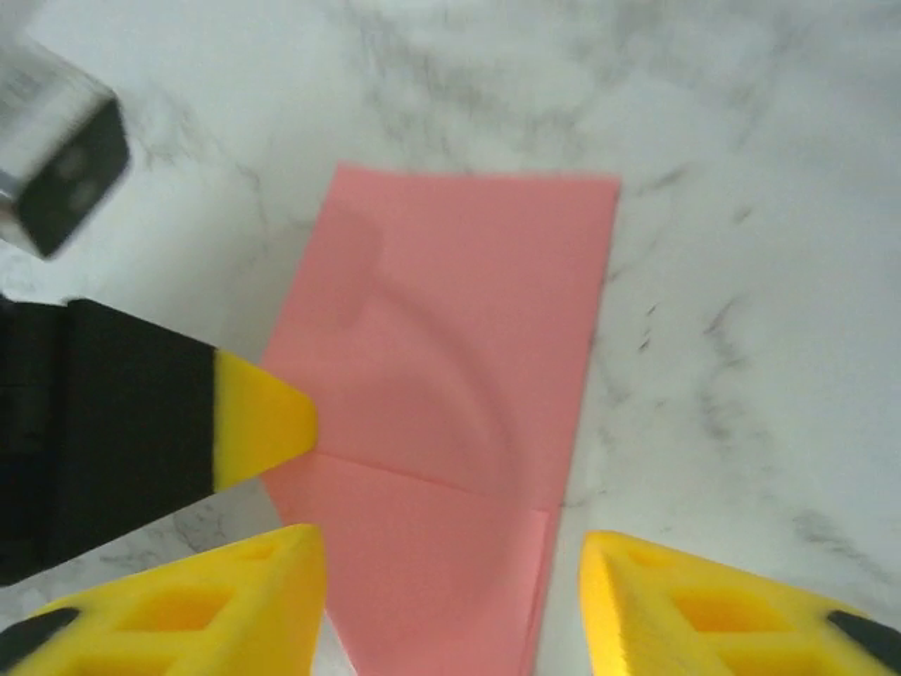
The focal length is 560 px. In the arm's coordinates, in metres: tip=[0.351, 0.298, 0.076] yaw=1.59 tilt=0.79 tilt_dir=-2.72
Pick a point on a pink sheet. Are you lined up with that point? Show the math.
Pink sheet: at (437, 327)
Going straight down, the gripper lands at: (542, 537)
Gap right in the picture ≈ -0.032 m
Gap up in the picture ≈ 0.063 m
Picture right, in the arm's axes = (cos(yaw), sin(yaw)) = (cos(1.59), sin(1.59)) = (-0.019, 1.000)
Picture up, in the arm's axes = (-sin(yaw), cos(yaw)) = (-1.000, -0.019)
Move = gap right · picture right + gap up · picture up = -0.032 · (-0.019, 1.000) + 0.063 · (-1.000, -0.019) = (-0.062, -0.033) m
New position = tip + move = (0.351, 0.298) + (-0.062, -0.033) = (0.289, 0.265) m
Length of the move = √((-0.062)² + (-0.033)²) = 0.070 m
Lined up (within 0.02 m)? 0.070 ≥ 0.02, so no
